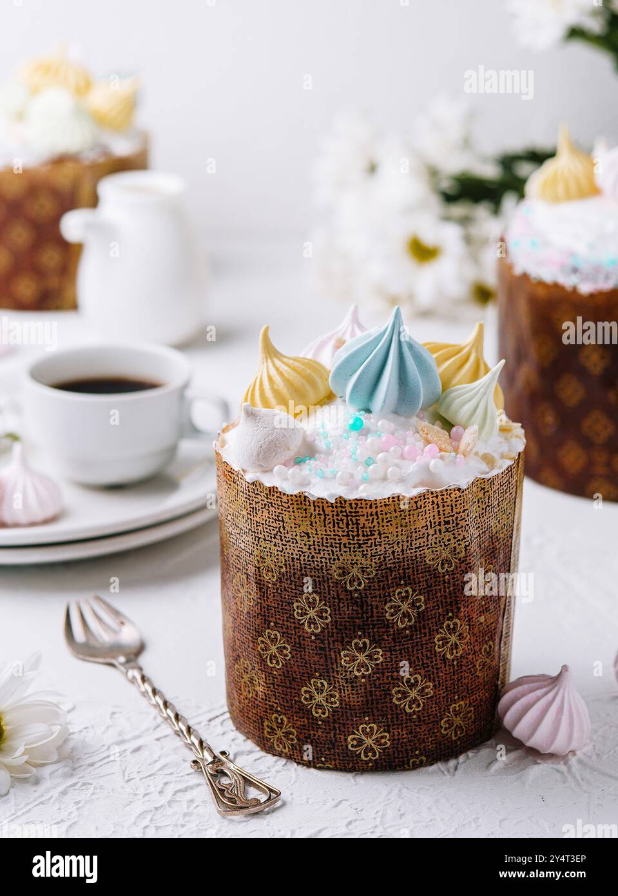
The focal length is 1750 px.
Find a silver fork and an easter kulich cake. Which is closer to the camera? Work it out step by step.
Silver fork: at (124, 657), depth ≈ 59.7 cm
Easter kulich cake: at (366, 548), depth ≈ 51.2 cm
Compare the depths: 51.2 < 59.7
Answer: easter kulich cake
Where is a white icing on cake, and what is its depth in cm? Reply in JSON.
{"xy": [376, 457], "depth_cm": 51.6}
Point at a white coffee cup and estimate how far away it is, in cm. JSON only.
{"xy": [111, 417], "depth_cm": 67.6}
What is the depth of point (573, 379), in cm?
70.8
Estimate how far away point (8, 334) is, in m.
0.897
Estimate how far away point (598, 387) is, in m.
0.702
